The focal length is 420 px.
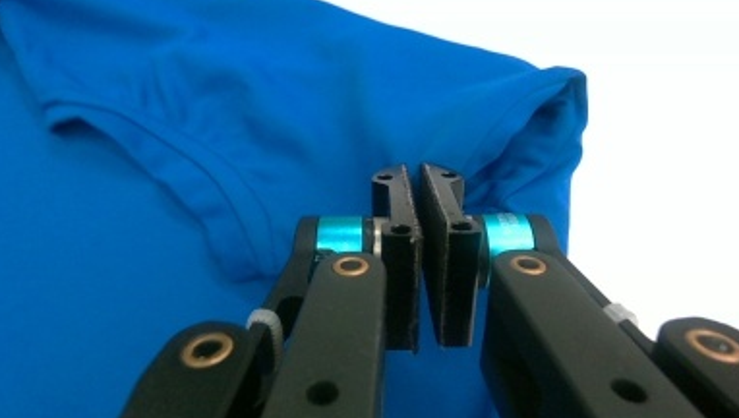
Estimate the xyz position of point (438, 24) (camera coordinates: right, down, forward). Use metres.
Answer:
(0.033, -0.088, 0.198)

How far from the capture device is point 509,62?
0.558 ft

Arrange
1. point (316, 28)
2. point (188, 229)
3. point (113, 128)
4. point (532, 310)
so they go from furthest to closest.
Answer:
point (316, 28), point (113, 128), point (188, 229), point (532, 310)

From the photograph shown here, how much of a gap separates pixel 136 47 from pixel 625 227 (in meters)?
0.221

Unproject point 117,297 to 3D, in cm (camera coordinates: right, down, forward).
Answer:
(-8.4, 2.9, 14.0)

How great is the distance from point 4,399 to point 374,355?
0.140 meters

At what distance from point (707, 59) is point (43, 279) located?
267 millimetres

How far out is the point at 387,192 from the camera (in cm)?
10.0

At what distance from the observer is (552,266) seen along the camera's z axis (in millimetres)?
71

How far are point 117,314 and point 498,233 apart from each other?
0.404ft

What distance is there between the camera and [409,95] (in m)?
0.164

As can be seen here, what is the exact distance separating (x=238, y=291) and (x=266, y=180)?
0.148 ft

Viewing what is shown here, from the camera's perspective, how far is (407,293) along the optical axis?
85 mm

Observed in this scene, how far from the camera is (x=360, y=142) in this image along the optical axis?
6.13 inches

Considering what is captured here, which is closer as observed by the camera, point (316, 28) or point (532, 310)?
point (532, 310)

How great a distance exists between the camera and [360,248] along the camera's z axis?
8.6cm

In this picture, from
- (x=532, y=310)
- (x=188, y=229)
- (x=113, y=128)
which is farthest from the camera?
(x=113, y=128)

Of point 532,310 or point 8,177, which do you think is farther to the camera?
point 8,177

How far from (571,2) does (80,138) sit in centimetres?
22.9

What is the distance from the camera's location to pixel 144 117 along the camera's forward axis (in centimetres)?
17.6

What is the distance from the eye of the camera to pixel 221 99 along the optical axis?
178mm

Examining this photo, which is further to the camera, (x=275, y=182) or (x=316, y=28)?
(x=316, y=28)

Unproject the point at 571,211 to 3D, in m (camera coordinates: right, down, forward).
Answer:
(0.065, 0.001, 0.135)
